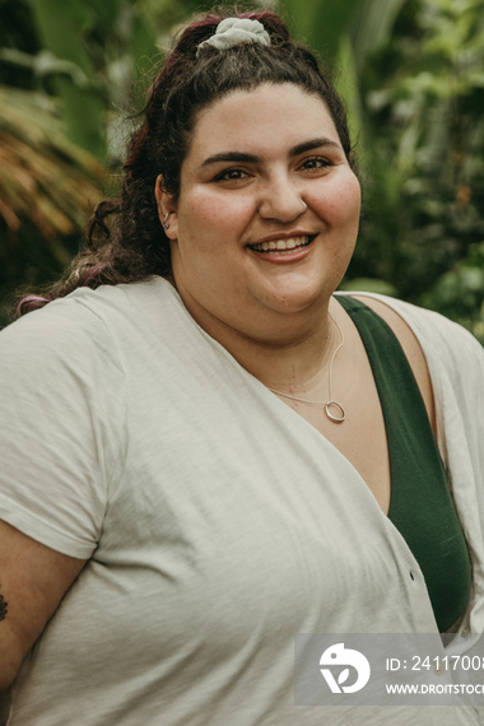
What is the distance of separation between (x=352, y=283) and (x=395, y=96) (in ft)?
4.47

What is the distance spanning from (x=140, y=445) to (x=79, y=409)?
0.33 ft

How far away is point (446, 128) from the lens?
14.1 ft

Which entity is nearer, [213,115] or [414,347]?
[213,115]

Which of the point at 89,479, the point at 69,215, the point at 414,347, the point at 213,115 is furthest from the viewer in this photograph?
the point at 69,215

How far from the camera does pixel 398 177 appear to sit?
11.8 ft

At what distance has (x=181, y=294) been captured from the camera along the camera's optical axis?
4.82ft

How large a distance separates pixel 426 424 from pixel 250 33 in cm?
77

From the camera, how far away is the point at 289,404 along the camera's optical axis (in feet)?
4.77

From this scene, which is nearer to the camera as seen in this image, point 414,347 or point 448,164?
point 414,347

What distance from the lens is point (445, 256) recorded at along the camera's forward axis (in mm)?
3786

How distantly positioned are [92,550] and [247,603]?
23cm

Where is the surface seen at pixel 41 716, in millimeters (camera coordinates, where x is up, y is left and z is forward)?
(-505, 287, 1219)

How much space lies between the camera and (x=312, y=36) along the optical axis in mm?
3127

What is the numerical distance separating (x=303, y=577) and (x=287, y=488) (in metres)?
0.13

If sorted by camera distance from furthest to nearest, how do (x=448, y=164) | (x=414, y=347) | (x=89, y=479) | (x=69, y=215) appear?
(x=448, y=164), (x=69, y=215), (x=414, y=347), (x=89, y=479)

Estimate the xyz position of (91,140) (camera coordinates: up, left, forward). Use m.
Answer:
(0.90, 0.61, 3.38)

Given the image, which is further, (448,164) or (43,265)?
(448,164)

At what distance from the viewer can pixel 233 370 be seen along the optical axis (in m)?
1.36

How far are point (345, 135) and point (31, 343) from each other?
74 cm

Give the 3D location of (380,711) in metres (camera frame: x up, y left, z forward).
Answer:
(-0.54, -0.21, 1.32)

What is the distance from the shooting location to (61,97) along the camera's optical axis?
3.36m

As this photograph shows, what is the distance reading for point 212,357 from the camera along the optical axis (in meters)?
1.36
